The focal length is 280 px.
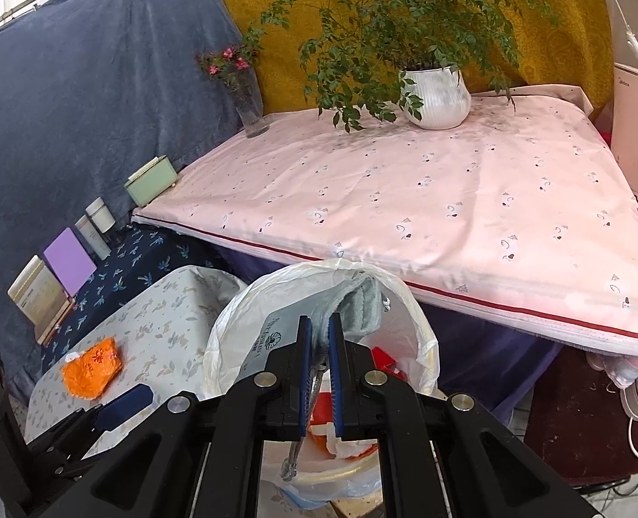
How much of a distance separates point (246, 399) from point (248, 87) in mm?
1156

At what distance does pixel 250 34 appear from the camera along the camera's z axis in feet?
1.251

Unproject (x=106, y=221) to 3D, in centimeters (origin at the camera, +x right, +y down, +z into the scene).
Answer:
(-82.2, -14.3, 84.8)

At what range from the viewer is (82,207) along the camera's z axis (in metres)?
0.780

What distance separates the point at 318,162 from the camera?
0.559 meters

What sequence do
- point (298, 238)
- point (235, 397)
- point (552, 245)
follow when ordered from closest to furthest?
point (235, 397), point (552, 245), point (298, 238)

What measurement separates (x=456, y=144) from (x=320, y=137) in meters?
0.365

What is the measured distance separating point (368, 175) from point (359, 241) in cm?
17.9

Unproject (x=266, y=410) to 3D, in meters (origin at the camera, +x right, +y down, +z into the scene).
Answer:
(-0.015, 0.042, 0.069)

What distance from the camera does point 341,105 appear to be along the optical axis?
52.9cm

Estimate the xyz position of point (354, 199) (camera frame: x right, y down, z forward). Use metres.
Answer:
(0.053, -0.089, 0.408)

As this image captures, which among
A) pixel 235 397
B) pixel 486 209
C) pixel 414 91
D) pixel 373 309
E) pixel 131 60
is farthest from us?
pixel 131 60

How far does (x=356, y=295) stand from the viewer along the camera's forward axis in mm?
150

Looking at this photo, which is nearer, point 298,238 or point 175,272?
point 298,238

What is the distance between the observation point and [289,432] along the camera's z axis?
0.065 meters

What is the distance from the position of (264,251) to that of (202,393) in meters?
0.221

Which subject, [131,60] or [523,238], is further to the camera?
[131,60]

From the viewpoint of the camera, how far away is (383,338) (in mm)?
389

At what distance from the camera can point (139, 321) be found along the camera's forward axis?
0.422 metres

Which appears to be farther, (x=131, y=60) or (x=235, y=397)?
(x=131, y=60)

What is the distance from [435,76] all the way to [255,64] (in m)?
0.816

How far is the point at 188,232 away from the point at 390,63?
60.0 centimetres

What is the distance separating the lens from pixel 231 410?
6.3 cm
